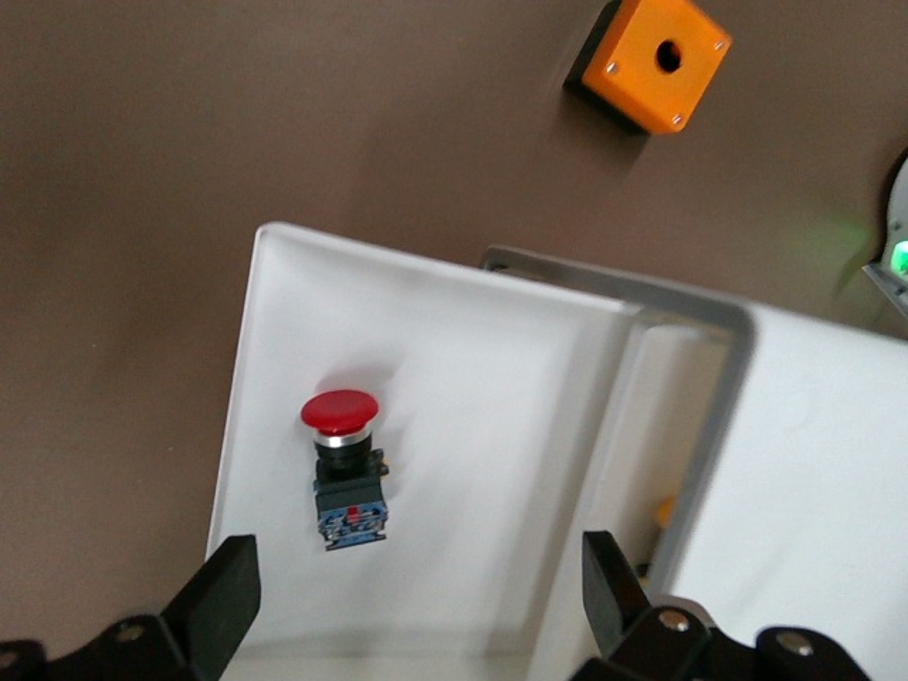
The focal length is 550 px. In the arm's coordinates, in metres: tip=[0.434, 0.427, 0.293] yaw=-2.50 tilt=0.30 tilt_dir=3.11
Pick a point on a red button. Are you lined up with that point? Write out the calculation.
Red button: at (338, 412)
Where the gripper would land: (373, 380)
Offset right in the image: about -0.019 m
Offset up in the image: about -0.006 m
Image right, in the arm's axes = (cos(yaw), sin(yaw)) = (cos(-2.50), sin(-2.50)) = (-0.801, -0.598)
Image up, in the arm's axes = (-sin(yaw), cos(yaw)) = (0.598, -0.801)
Move = offset right * image right + offset up * image up = -0.019 * (-0.801, -0.598) + (-0.006) * (0.598, -0.801) = (0.012, 0.016) m
New position = tip + move = (0.434, 0.427) + (0.012, 0.016) = (0.446, 0.443) m
Distance to move = sqrt(0.012^2 + 0.016^2) = 0.02000 m
Lined up (within 0.02 m)? 0.02000 >= 0.02, so no
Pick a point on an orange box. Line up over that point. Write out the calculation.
Orange box: at (657, 57)
Where the gripper would land: (373, 380)
Offset right in the image: about 0.218 m
Offset up in the image: about 0.183 m
Image right, in the arm's axes = (cos(yaw), sin(yaw)) = (cos(-2.50), sin(-2.50)) = (-0.801, -0.598)
Image up, in the arm's axes = (-sin(yaw), cos(yaw)) = (0.598, -0.801)
Move = offset right * image right + offset up * image up = 0.218 * (-0.801, -0.598) + 0.183 * (0.598, -0.801) = (-0.065, -0.277) m
New position = tip + move = (0.434, 0.427) + (-0.065, -0.277) = (0.369, 0.150) m
Distance to move = sqrt((-0.065)^2 + (-0.277)^2) = 0.285 m
Lined up to begin with (within 0.02 m)? 0.285 >= 0.02, so no
